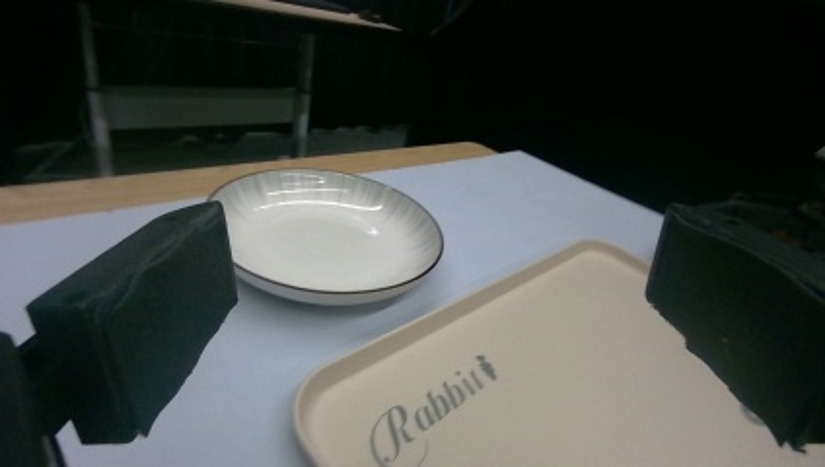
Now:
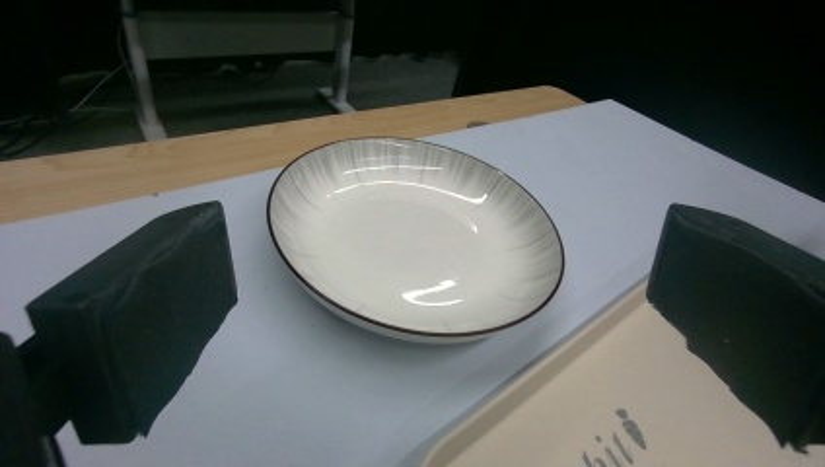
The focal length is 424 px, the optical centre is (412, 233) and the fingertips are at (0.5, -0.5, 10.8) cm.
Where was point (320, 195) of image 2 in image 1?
[249, 209]
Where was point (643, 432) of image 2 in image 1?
[495, 370]
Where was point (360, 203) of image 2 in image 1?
[283, 216]
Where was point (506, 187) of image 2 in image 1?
[406, 204]
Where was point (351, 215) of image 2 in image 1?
[276, 226]
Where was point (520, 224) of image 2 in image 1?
[416, 231]
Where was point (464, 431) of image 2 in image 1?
[347, 358]
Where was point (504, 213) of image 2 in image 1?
[406, 224]
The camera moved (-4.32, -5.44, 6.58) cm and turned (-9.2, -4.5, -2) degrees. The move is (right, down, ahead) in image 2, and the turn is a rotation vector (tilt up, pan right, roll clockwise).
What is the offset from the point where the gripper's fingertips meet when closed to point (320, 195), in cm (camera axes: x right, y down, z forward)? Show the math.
In image 1: (249, 209)
Lens distortion: small
Without the rotation = (249, 209) rotated by (9.2, 4.5, 2) degrees = (285, 136)
Disparity in y = 136 - 195 = -59 px
Pixels from centre = 136 - 233 = -97 px
Depth = (focal length * move down - pixels from centre * move ahead) / disparity = (424 * (-5.44) - (-97) * 6.58) / (-59) = (-2306.56 - (-638.26)) / (-59) = -1668.3 / (-59) = 28.3 cm
Right of the camera = (x - centre x) * depth / focal length = (320 - 412) * 28.3 / 424 = -6.1 cm
Down from the camera = (y - centre y) * depth / focal length = (195 - 233) * 28.3 / 424 = -2.5 cm
Offset = (right, down, depth) - fingertips = (-6.1, -2.5, 28.3) - (0.5, -0.5, 10.8) = (-6.6, -2.0, 17.5) cm
Between the fingers? no
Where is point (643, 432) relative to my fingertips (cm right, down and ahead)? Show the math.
In image 1: (495, 370)
Lens distortion: small
Without the rotation = (495, 370) rotated by (9.2, 4.5, 2) degrees = (523, 303)
Disparity in y = 303 - 432 = -129 px
Pixels from centre = 303 - 233 = 70 px
Depth = (focal length * move down - pixels from centre * move ahead) / disparity = (424 * (-5.44) - 70 * 6.58) / (-129) = (-2306.56 - 460.6) / (-129) = -2767.16 / (-129) = 21.5 cm
Right of the camera = (x - centre x) * depth / focal length = (643 - 412) * 21.5 / 424 = 11.7 cm
Down from the camera = (y - centre y) * depth / focal length = (432 - 233) * 21.5 / 424 = 10.1 cm
Offset = (right, down, depth) - fingertips = (11.7, 10.1, 21.5) - (0.5, -0.5, 10.8) = (11.2, 10.6, 10.7) cm
Between the fingers? no
